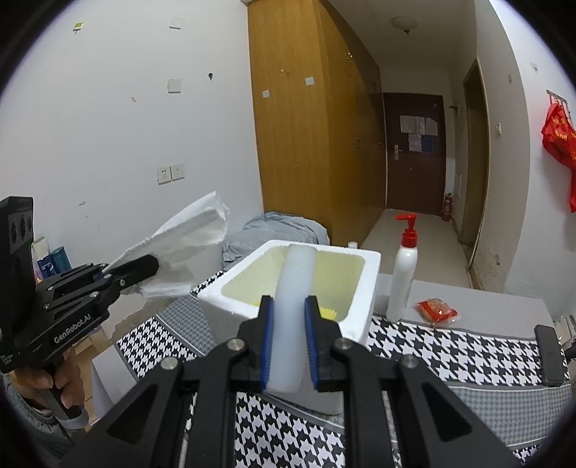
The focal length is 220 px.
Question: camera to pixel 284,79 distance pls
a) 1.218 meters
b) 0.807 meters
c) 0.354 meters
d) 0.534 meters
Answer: a

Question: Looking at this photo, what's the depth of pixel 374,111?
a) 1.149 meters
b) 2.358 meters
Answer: b

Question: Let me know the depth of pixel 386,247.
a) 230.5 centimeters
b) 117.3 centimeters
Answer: a

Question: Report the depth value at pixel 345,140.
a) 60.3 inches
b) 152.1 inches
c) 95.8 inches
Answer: a

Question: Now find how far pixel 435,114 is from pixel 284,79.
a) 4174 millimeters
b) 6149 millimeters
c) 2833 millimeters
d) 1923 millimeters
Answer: c

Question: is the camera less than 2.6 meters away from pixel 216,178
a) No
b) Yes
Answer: b

